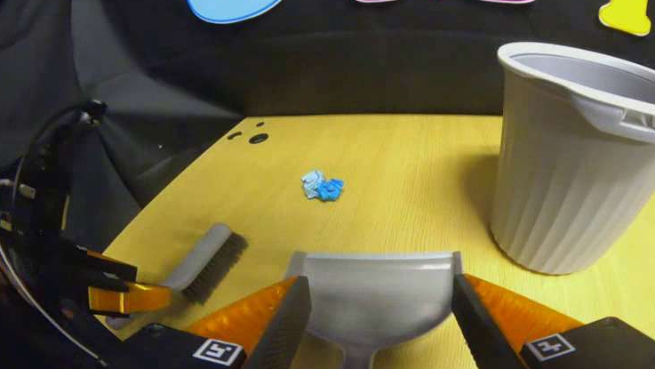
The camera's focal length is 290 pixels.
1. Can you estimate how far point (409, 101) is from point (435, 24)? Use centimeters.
21.9 centimetres.
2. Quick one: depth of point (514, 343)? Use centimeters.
6.7 centimetres.
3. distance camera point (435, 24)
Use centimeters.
43.5 centimetres.
